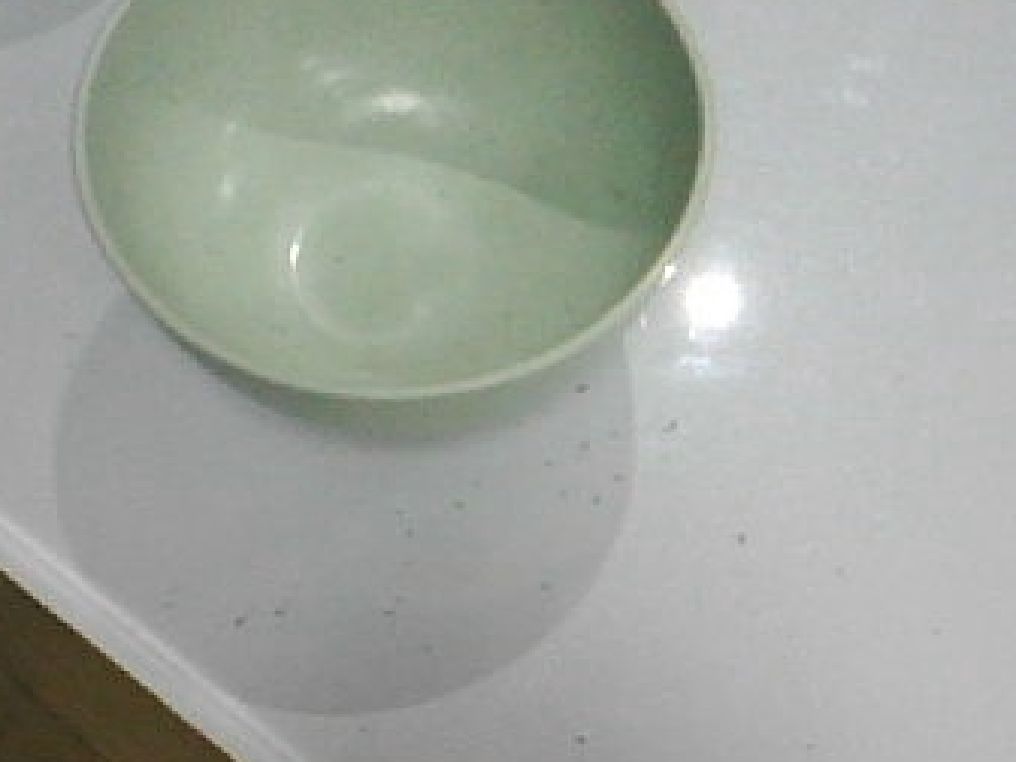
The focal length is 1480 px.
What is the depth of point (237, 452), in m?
0.351
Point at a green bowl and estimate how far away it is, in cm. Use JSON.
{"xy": [394, 143], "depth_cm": 37.4}
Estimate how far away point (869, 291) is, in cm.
36.9
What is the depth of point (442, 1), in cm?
35.2
